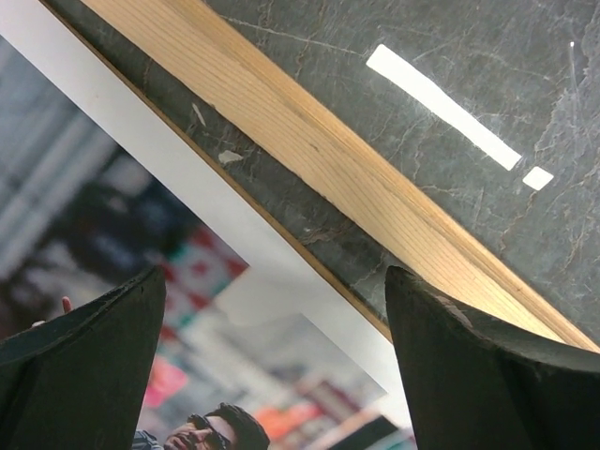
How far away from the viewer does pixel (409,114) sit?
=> 13.3cm
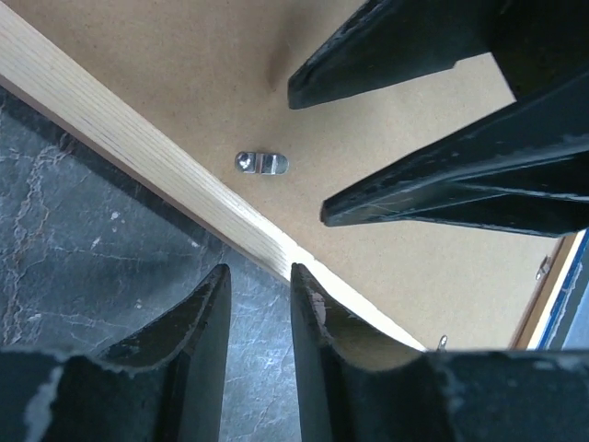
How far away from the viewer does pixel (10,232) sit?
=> 11.3cm
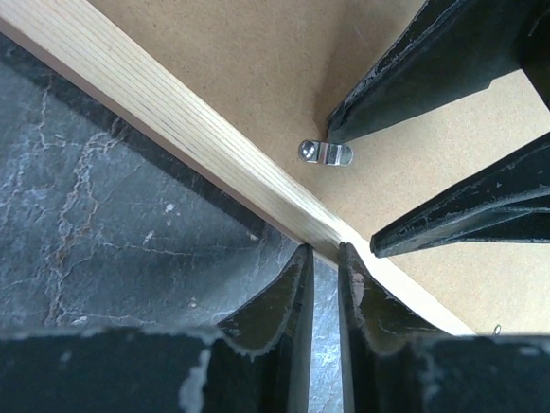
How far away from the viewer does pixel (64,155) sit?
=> 11.7cm
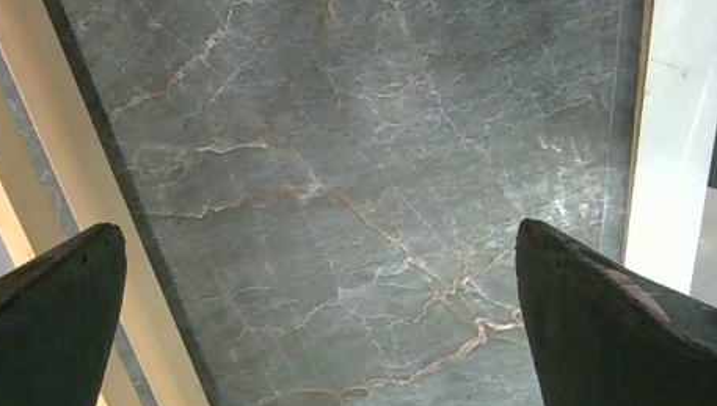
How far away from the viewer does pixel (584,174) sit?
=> 17.7cm
